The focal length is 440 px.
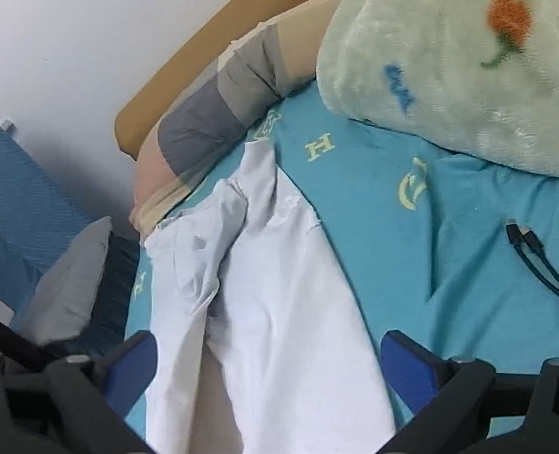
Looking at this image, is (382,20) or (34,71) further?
(34,71)

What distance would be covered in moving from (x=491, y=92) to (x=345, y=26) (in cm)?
22.5

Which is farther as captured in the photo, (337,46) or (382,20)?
(337,46)

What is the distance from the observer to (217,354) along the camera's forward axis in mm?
441

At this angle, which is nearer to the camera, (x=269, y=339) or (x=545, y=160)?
(x=545, y=160)

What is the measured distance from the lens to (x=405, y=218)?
1.342 feet

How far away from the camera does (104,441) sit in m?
0.061

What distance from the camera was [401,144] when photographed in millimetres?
490

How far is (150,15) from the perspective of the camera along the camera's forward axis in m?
1.082

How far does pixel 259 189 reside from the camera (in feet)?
1.993

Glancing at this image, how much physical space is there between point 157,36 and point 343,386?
110.9cm

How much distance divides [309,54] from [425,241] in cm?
49.9

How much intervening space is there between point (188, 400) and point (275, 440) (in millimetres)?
133

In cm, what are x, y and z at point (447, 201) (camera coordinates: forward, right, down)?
(38.9, 15.6, -2.4)

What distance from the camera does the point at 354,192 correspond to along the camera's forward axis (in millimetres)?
490

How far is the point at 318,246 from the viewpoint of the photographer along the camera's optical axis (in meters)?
0.444

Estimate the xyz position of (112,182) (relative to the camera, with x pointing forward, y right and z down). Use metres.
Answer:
(1.374, -0.549, -0.150)

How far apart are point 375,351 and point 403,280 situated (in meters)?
0.068

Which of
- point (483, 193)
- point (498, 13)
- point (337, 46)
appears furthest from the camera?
point (337, 46)

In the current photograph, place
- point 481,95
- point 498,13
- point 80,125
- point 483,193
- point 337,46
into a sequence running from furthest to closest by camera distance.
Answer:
point 80,125, point 337,46, point 483,193, point 481,95, point 498,13

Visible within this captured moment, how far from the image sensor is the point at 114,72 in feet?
3.833

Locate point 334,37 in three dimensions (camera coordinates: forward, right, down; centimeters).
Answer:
(49.0, 6.7, -22.7)

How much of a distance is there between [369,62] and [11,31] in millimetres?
1181
